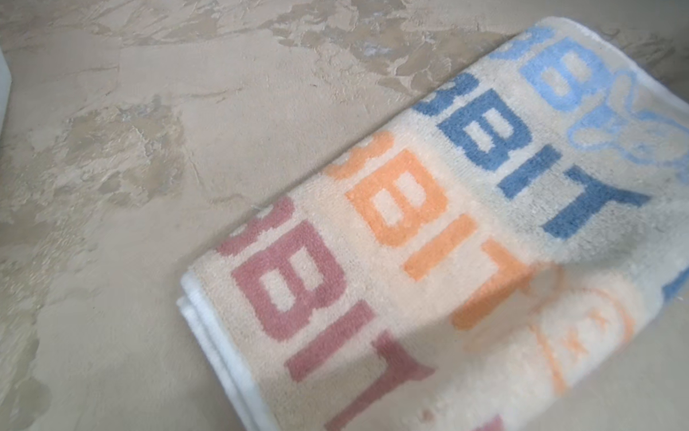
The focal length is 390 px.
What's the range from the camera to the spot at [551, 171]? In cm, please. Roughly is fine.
roughly 21 centimeters
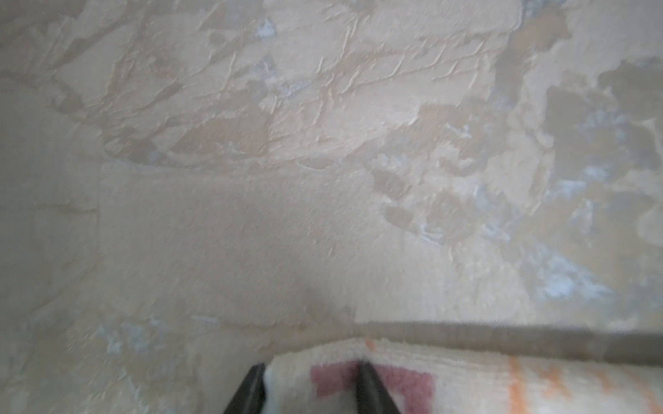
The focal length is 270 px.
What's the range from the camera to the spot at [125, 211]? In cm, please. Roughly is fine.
roughly 11 centimeters
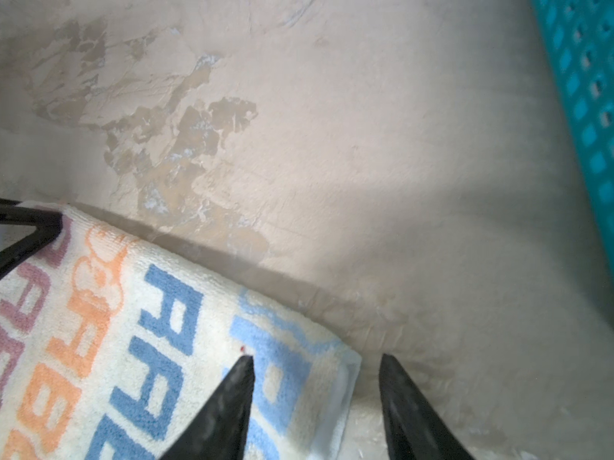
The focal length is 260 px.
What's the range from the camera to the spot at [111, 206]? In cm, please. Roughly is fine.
roughly 19 centimeters
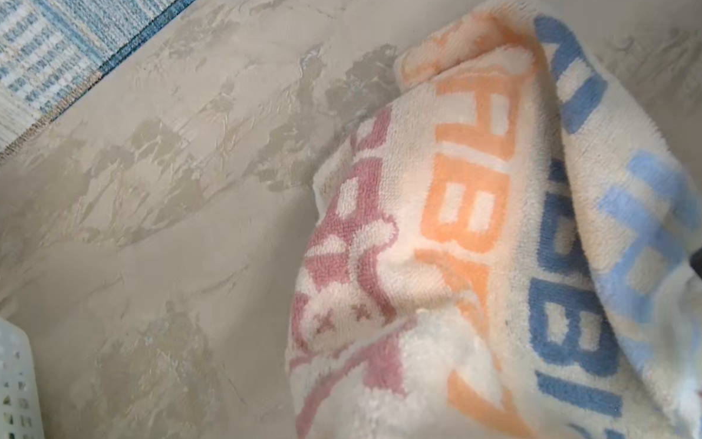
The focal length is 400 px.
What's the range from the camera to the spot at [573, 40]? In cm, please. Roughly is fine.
roughly 16 centimeters
